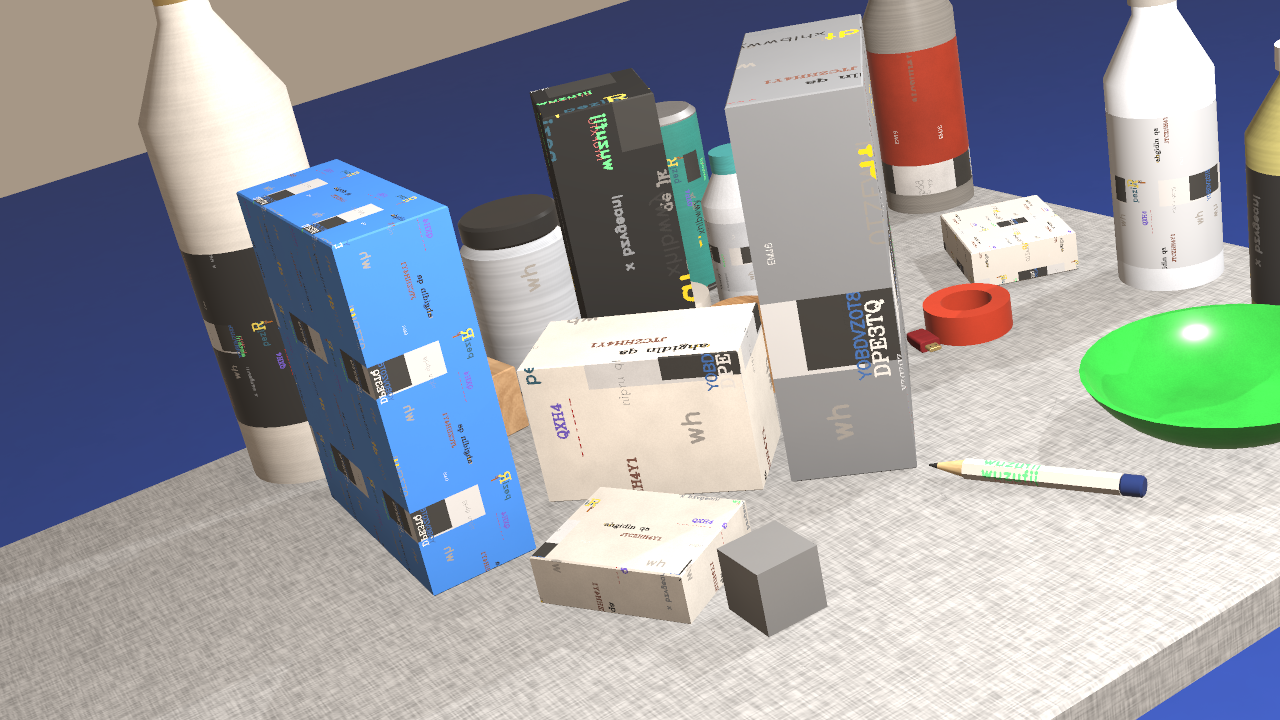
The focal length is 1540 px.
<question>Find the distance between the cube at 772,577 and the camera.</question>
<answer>70.1 cm</answer>
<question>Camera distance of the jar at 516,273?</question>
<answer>97.1 cm</answer>
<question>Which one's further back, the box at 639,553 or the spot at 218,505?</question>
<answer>the spot at 218,505</answer>
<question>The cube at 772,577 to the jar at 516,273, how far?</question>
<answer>33.9 cm</answer>
